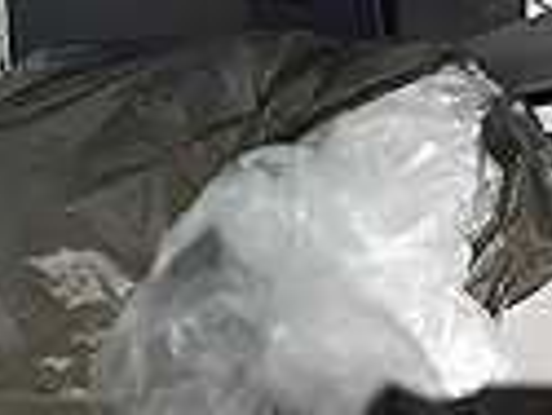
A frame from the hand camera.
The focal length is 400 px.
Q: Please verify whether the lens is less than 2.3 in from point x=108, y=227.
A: No
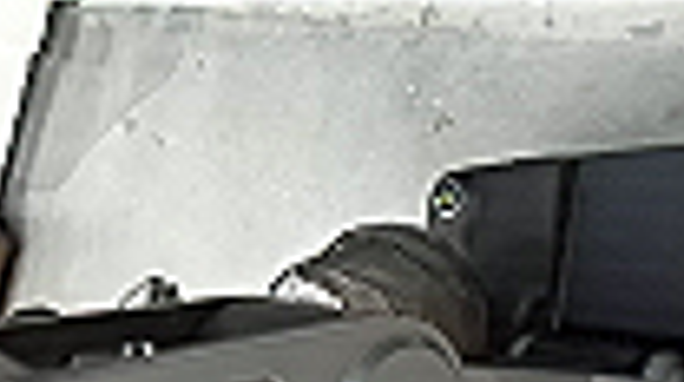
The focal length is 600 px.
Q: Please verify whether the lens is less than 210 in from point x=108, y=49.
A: Yes
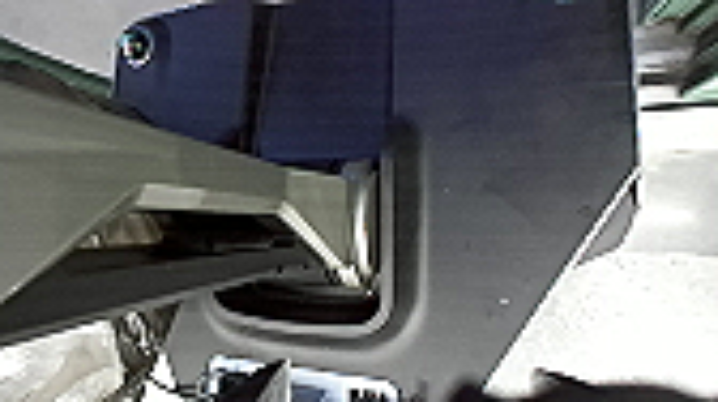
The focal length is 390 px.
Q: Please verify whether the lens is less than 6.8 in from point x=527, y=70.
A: No
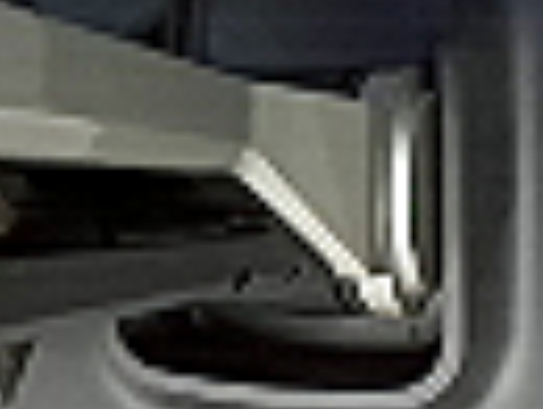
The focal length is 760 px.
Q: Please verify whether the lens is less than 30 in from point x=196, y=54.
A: Yes
